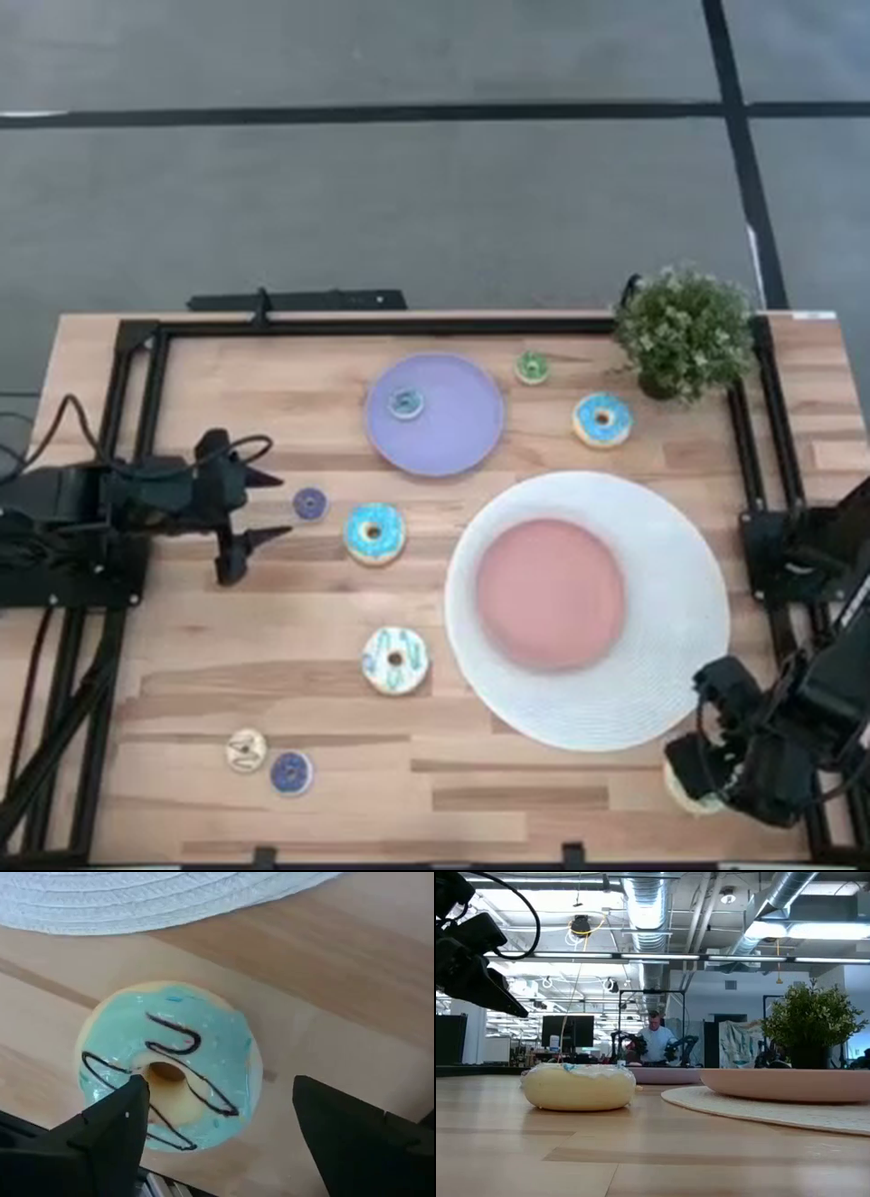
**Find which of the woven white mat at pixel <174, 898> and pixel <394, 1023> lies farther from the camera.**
Pixel <394, 1023>

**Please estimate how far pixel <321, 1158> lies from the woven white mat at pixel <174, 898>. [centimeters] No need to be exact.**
About 11 cm

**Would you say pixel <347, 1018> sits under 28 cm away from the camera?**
Yes

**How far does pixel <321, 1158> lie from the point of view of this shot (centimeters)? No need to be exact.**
About 9 cm

